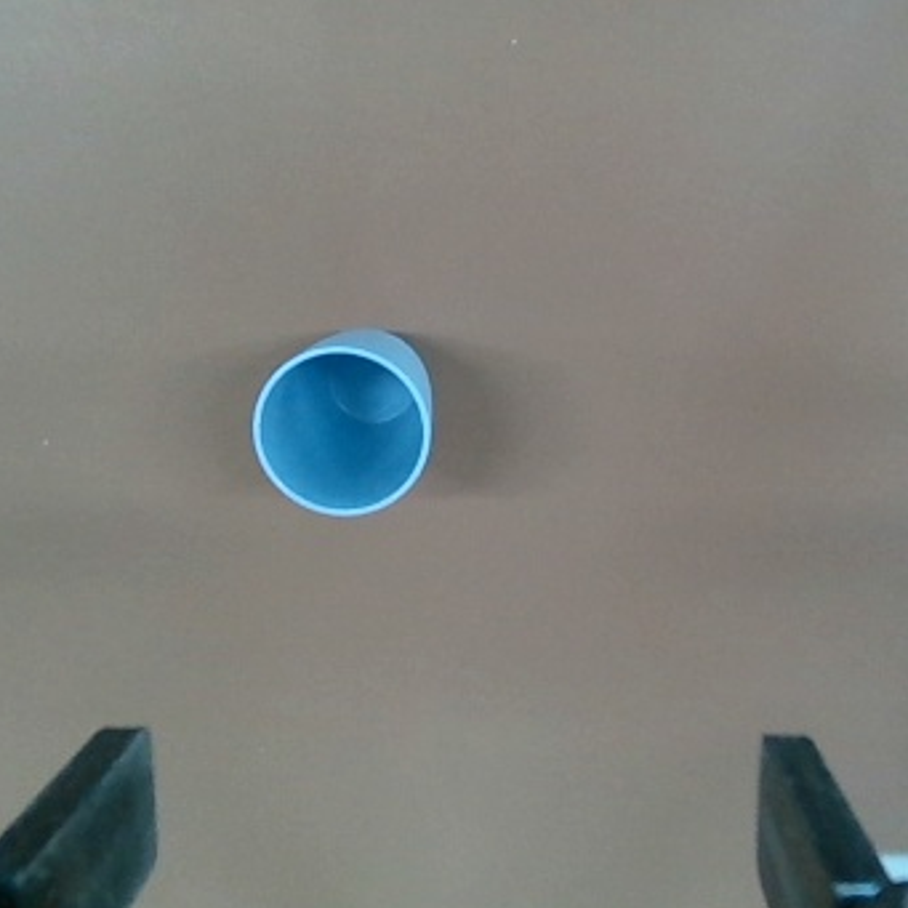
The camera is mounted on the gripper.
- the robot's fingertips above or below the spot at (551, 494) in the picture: Below.
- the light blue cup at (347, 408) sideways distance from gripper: Left: 3.4 inches.
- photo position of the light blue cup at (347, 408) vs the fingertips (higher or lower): Higher.
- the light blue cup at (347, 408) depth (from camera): 22.2 inches.
